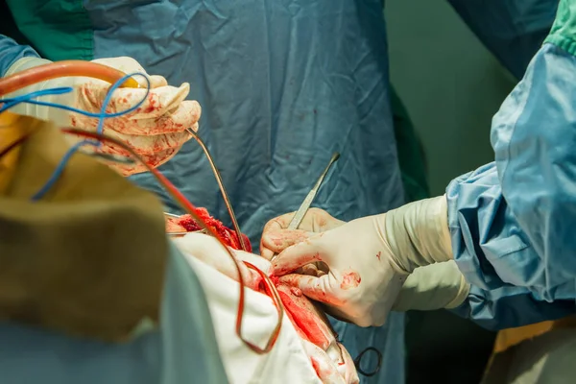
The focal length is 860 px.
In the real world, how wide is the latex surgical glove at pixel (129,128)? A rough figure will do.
Roughly 10 centimetres
